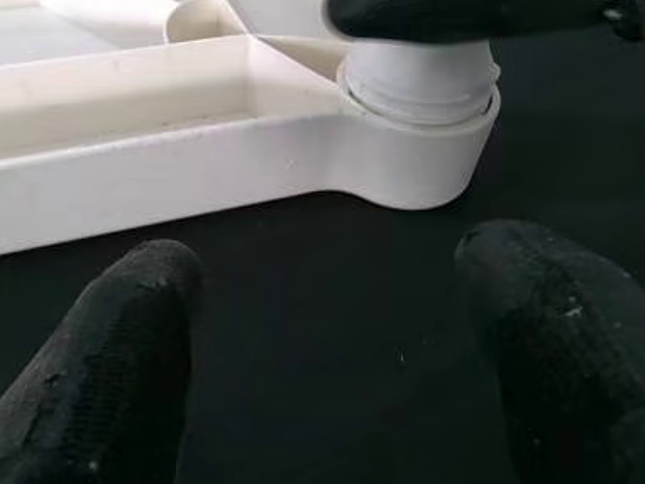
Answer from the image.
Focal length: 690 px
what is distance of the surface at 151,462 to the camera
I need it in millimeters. 72mm
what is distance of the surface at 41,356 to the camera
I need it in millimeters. 70mm
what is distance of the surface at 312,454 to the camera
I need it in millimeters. 171mm
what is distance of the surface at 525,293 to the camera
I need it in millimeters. 80mm
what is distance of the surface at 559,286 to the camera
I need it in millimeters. 77mm
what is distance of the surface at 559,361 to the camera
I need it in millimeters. 73mm
